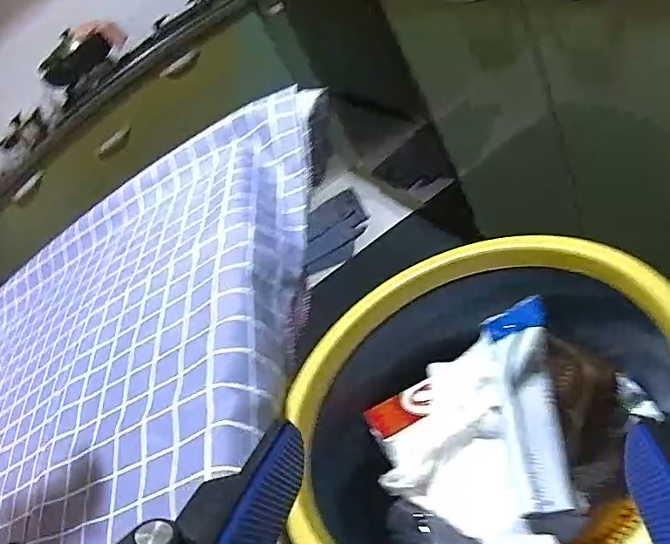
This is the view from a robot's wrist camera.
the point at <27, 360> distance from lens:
48.0 centimeters.
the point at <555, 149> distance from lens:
74.2 centimeters.
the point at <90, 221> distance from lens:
61.2 centimeters.
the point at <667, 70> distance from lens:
44.5 centimeters.
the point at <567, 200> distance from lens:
79.9 centimeters.
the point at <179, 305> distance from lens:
37.5 centimeters.
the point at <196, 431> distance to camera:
26.8 centimeters.
